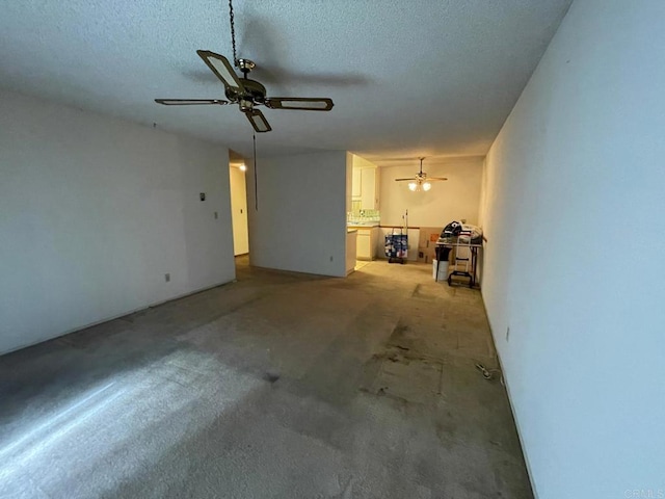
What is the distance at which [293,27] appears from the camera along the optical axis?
158 cm

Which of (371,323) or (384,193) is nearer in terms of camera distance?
(371,323)

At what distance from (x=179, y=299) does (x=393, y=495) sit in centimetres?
382

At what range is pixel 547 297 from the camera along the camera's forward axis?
1412mm

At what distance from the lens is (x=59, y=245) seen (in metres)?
2.90

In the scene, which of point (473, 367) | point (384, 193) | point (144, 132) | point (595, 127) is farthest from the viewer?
point (384, 193)

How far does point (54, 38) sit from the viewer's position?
1.71m

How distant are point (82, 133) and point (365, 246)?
5522mm

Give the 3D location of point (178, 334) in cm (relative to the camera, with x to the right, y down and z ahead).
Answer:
(-168, 92, 299)

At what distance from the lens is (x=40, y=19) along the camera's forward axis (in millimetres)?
1533

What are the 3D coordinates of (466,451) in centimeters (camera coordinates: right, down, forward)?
(76, 115, 156)

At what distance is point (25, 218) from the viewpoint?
8.69 feet

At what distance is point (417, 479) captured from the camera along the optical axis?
54.8 inches

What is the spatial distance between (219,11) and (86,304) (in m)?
3.37

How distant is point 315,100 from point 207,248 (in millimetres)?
3586

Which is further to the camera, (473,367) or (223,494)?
(473,367)

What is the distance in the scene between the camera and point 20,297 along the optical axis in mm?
2654

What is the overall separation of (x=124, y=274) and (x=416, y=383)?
3.64 meters

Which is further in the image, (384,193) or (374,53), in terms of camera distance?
(384,193)

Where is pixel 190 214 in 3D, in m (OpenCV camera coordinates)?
(-2.22, -0.55, 4.29)

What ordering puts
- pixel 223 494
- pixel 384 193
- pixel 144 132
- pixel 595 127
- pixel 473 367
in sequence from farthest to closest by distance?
pixel 384 193 → pixel 144 132 → pixel 473 367 → pixel 223 494 → pixel 595 127

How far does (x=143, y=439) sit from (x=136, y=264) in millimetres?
2628

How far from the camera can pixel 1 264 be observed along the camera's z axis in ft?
8.31
